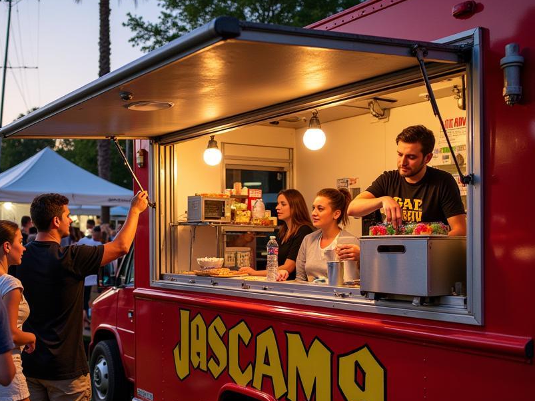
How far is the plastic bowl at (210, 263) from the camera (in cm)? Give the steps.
Endpoints: (197, 263), (223, 262)
Real span ≈ 21.5 cm
Span in the image = √((223 - 197)² + (263 - 262)²) = 26 px
Focal length ≈ 670 px
Distance = focal length · real span / span in the image = 670 · 21.5 / 26 = 554.0 cm
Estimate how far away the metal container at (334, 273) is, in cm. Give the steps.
Endpoints: (335, 261), (335, 286)
Real span ≈ 14.5 cm
Span in the image = 286 - 261 = 25 px
Distance = focal length · real span / span in the image = 670 · 14.5 / 25 = 388.6 cm
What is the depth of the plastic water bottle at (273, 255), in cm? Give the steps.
Endpoints: (272, 235), (272, 281)
Real span ≈ 32.3 cm
Span in the image = 281 - 235 = 46 px
Distance = focal length · real span / span in the image = 670 · 32.3 / 46 = 470.5 cm
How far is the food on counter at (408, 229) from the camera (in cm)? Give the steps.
Endpoints: (368, 229), (448, 230)
Real span ≈ 38.1 cm
Span in the image = √((448 - 368)² + (230 - 229)²) = 80 px
Distance = focal length · real span / span in the image = 670 · 38.1 / 80 = 319.1 cm
